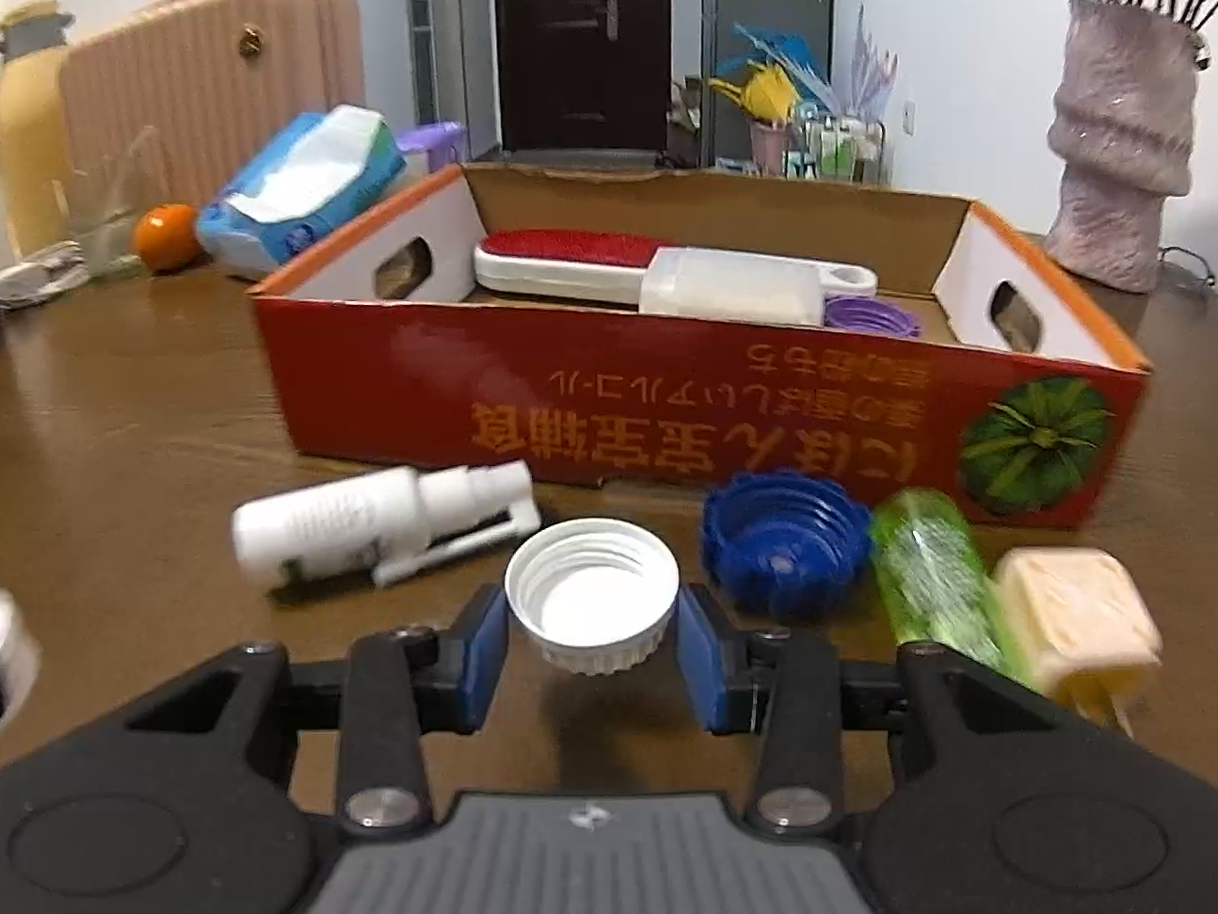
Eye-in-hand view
Prompt: Please compare the red-and-white brush located at (572, 257) and the white spray bottle located at (375, 521) and say which is nearer to the camera.
Response: the white spray bottle

Prompt: Say the depth of the blue cap located at (789, 544).
Response: 19.8 cm

Prompt: For my depth test, please say which of the green bottle located at (935, 577) and the purple lid located at (869, 313) is the farther object.
Response: the purple lid

Prompt: Teleop here, how wide is the white spray bottle located at (375, 521) so I can set the jaws?
Response: 3.5 cm

Prompt: Work out whether the red cardboard box located at (685, 417) or the cream plug located at (1076, 615) is the more distant one.
Response: the red cardboard box

